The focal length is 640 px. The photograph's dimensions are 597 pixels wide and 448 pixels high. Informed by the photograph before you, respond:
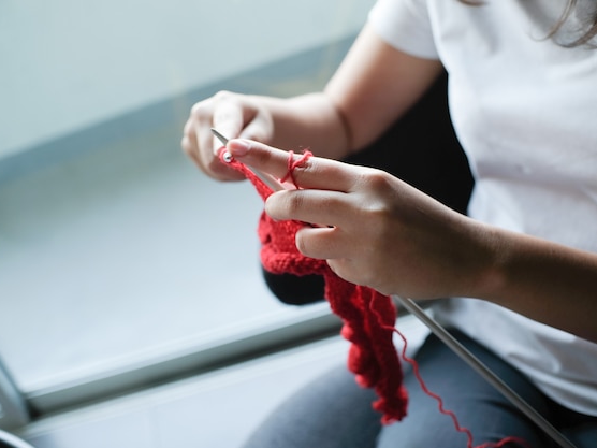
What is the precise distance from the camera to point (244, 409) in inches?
49.7

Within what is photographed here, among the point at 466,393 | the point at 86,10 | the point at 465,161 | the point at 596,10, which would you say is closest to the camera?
the point at 596,10

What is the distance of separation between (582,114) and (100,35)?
38.7 inches

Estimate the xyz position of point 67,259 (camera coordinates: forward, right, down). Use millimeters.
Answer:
(1602, -581, 89)

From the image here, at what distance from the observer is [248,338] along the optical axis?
140 cm

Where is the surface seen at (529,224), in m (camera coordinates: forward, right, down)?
(0.68, 0.25, 0.00)

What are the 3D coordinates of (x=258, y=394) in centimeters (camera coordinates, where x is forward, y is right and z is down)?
(129, -8, 35)

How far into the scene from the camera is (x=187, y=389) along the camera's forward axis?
4.43ft

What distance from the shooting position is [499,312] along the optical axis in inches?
28.3

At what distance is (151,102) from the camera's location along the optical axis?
146 centimetres

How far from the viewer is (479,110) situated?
68 centimetres

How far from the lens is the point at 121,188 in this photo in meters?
1.73

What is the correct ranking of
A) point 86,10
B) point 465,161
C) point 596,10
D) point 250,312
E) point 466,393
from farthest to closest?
point 250,312
point 86,10
point 465,161
point 466,393
point 596,10

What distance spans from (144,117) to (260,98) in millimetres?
812

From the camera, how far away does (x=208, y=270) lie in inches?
62.7

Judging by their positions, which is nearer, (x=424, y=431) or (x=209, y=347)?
(x=424, y=431)

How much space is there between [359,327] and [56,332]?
1025 millimetres

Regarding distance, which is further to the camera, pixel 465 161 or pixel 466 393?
pixel 465 161

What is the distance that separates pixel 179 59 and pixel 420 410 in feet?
3.09

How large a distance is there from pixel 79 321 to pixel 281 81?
2.44 ft

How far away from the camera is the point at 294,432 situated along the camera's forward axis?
2.38ft

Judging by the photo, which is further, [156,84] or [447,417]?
[156,84]

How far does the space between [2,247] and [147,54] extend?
650 millimetres
